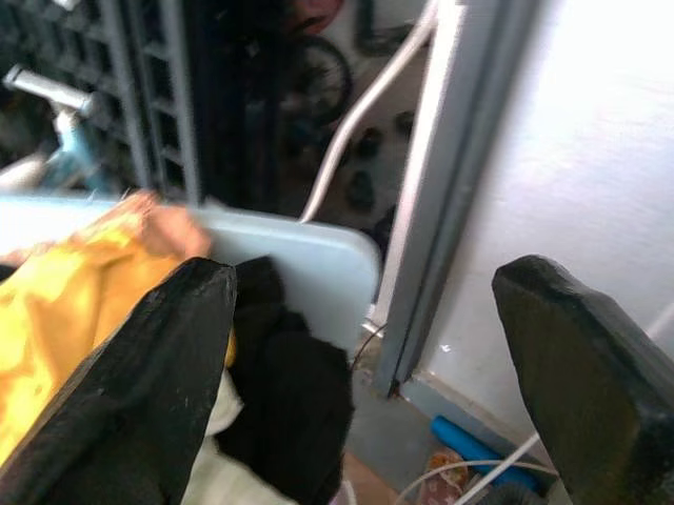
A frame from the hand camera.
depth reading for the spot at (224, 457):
10.1 in
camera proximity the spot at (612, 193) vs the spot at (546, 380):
the spot at (546, 380)
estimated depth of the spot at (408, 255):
30.2 in
